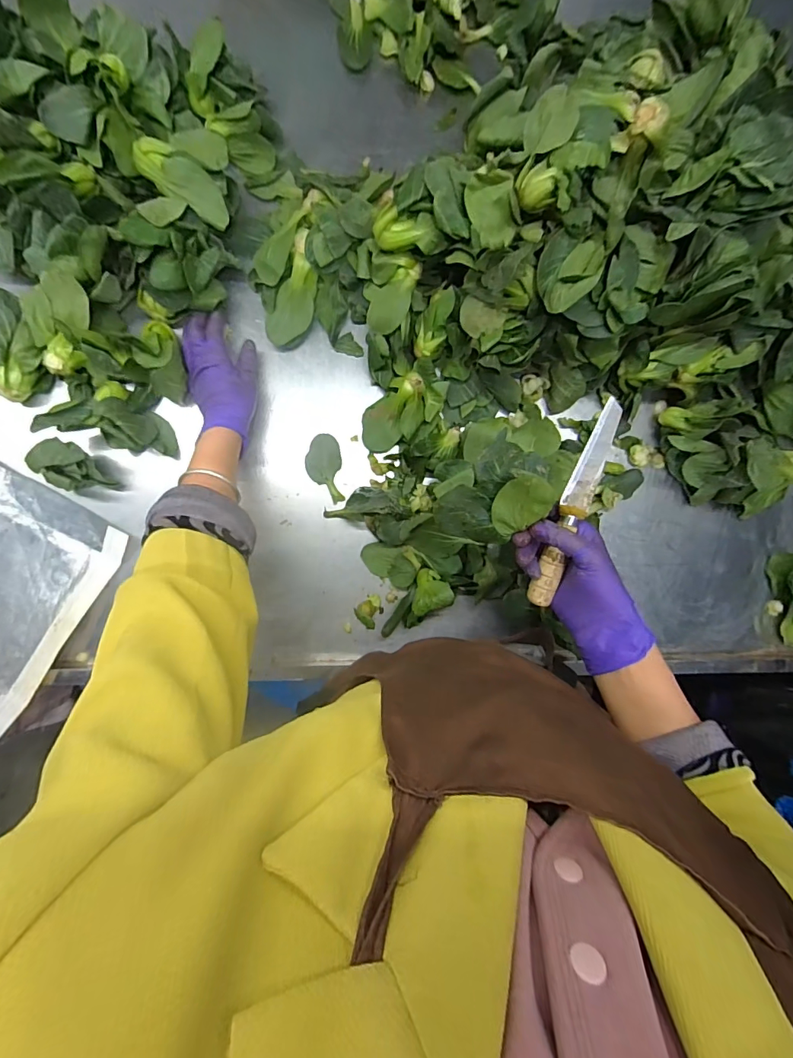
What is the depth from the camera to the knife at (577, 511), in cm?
43.1
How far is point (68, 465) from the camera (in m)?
0.511
